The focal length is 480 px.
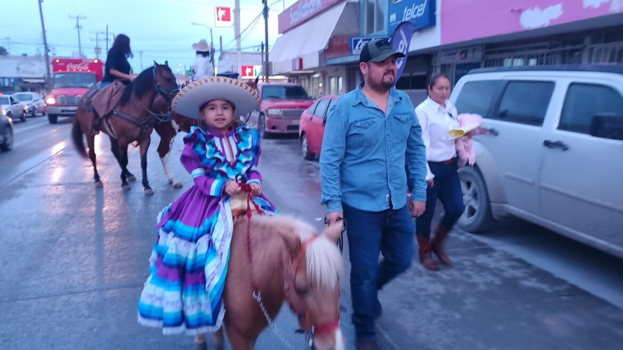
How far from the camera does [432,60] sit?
1584cm

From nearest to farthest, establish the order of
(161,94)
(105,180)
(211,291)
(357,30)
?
1. (211,291)
2. (161,94)
3. (105,180)
4. (357,30)

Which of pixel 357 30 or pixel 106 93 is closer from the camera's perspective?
pixel 106 93

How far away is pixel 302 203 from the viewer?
7.52 metres

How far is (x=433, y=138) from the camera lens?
462 cm

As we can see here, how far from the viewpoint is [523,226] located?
6254 mm

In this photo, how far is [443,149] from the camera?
4.57 metres

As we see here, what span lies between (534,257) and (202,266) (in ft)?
12.9

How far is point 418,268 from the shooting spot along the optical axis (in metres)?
4.90

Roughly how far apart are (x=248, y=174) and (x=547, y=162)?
10.6 ft

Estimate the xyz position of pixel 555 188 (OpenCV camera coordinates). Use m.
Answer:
(2.34, 0.13, 4.62)

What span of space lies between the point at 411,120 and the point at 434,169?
4.96 feet

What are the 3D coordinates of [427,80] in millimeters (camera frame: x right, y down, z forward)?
(4028, -3290, 16625)

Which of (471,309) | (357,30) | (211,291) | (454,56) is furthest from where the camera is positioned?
(357,30)

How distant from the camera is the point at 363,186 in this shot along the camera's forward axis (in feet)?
10.0

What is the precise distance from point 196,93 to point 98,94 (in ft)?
20.0

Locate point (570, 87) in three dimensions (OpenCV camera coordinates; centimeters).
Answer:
(255, -86, 472)

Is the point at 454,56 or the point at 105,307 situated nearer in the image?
the point at 105,307

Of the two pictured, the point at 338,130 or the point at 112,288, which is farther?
the point at 112,288

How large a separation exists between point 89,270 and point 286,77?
38371 millimetres

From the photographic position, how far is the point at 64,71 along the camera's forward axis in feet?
88.8

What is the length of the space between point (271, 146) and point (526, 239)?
1028cm

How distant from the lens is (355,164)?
3082mm
